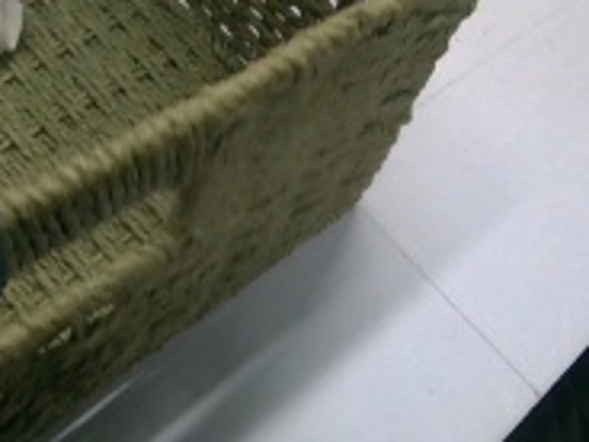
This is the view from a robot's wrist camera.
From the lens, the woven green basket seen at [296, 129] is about 14.7 centimetres away.
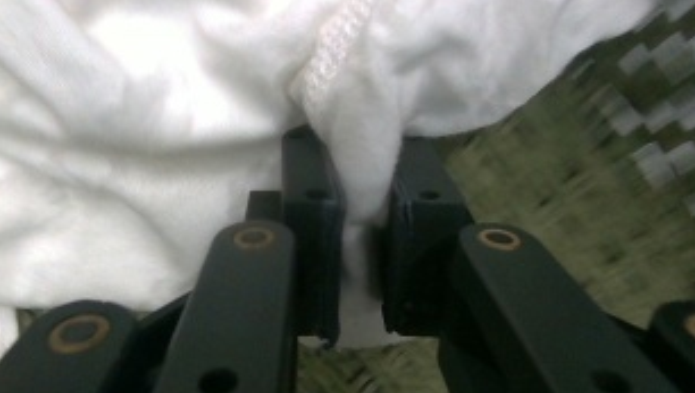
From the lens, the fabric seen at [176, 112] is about 8.8 centimetres away.
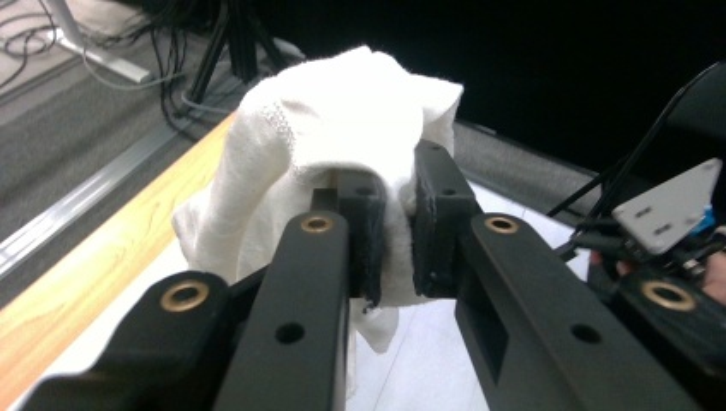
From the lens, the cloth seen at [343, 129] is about 9.9 centimetres away.
